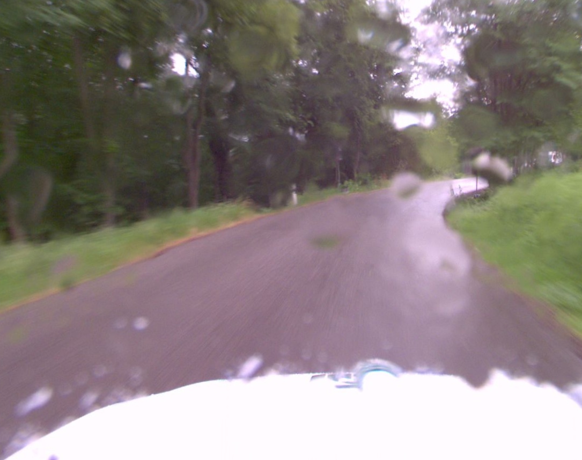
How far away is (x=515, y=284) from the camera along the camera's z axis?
700cm

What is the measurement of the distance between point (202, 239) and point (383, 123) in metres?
38.9

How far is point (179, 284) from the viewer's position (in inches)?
291

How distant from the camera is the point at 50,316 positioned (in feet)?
19.8

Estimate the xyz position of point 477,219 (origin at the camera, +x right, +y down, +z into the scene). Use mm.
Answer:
(4911, -268, 13225)

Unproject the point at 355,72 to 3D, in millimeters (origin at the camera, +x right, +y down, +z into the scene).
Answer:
(4354, -10226, 33088)

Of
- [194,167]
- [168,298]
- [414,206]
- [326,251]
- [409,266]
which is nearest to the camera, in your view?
[168,298]

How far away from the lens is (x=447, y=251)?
1012 cm

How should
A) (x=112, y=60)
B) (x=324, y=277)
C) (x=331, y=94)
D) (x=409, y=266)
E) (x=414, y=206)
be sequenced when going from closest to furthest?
1. (x=324, y=277)
2. (x=409, y=266)
3. (x=112, y=60)
4. (x=414, y=206)
5. (x=331, y=94)

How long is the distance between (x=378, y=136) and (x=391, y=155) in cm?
240

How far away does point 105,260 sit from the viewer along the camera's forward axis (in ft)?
31.5

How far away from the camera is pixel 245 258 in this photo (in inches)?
370

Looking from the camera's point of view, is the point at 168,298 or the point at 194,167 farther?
the point at 194,167

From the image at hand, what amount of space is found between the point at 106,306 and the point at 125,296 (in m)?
0.46

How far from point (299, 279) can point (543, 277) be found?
3459 mm

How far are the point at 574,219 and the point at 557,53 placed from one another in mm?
10110

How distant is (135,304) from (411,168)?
4848 cm

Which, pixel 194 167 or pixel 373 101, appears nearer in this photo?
pixel 194 167

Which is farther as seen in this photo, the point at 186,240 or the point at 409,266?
the point at 186,240

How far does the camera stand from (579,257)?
717cm

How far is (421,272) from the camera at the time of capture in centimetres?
800

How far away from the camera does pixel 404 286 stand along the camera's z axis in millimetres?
7000

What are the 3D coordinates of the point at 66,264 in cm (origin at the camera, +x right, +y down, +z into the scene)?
(-341, 48, 858)
